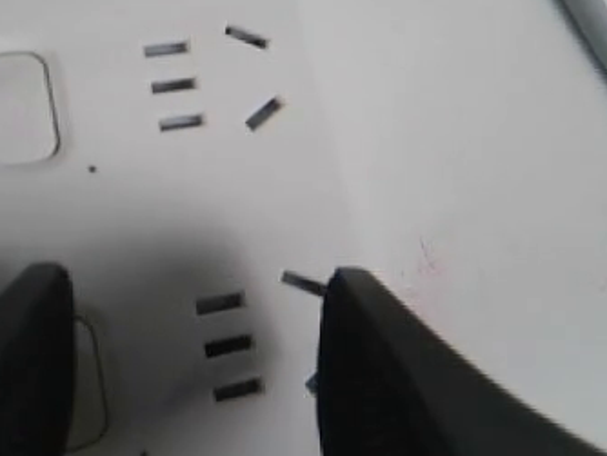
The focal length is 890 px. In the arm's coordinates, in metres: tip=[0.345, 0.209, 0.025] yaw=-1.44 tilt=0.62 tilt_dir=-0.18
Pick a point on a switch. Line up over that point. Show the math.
Switch: pixel (88, 389)
Where the gripper would land: (173, 373)
Error right in the image ≈ -0.012 m
Error up in the image ≈ -0.002 m
Image right, in the arm's axes = (cos(yaw), sin(yaw)) = (cos(-1.44), sin(-1.44)) = (0.130, -0.991)
Image up, in the arm's axes = (-sin(yaw), cos(yaw)) = (0.991, 0.130)
Move = error right * image right + error up * image up = -0.012 * (0.130, -0.991) + (-0.002) * (0.991, 0.130) = (-0.004, 0.012) m
Target = tip + move = (0.345, 0.209) + (-0.004, 0.012) = (0.341, 0.221) m
Length of the move = sqrt((-0.004)^2 + 0.012^2) = 0.013 m
Lined up to begin with (within 0.02 m)? 0.013 < 0.02, so yes
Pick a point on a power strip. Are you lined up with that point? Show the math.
Power strip: pixel (153, 186)
Where the gripper would land: (173, 373)
Error right in the image ≈ -0.003 m
Error up in the image ≈ 0.029 m
Image right, in the arm's axes = (cos(yaw), sin(yaw)) = (cos(-1.44), sin(-1.44)) = (0.130, -0.991)
Image up, in the arm's axes = (-sin(yaw), cos(yaw)) = (0.991, 0.130)
Move = error right * image right + error up * image up = -0.003 * (0.130, -0.991) + 0.029 * (0.991, 0.130) = (0.028, 0.007) m
Target = tip + move = (0.345, 0.209) + (0.028, 0.007) = (0.373, 0.216) m
Length of the move = sqrt(0.028^2 + 0.007^2) = 0.029 m
Lined up (within 0.02 m)? 0.029 >= 0.02, so no
